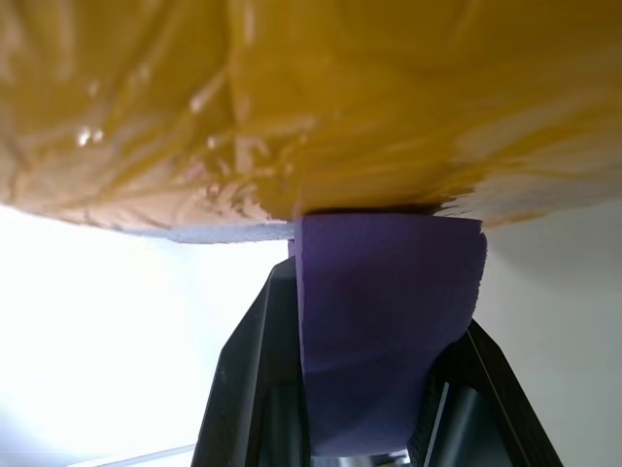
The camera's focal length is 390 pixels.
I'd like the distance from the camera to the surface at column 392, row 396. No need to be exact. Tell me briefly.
7 centimetres.
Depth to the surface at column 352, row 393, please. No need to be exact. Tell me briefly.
6 centimetres or so.
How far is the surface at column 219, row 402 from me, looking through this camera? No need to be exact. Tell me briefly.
Roughly 6 centimetres from the viewpoint.
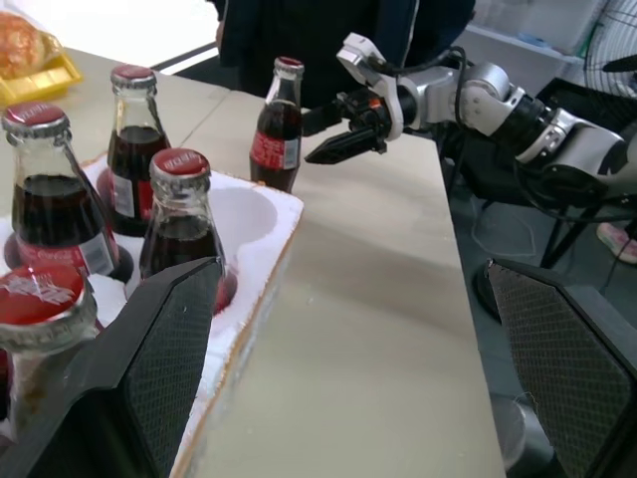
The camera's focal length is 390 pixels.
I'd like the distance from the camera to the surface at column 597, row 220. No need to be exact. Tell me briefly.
39 centimetres.
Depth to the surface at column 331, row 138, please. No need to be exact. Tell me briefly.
41 centimetres or so.
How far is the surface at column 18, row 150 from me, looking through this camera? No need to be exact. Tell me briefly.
Roughly 20 centimetres from the viewpoint.
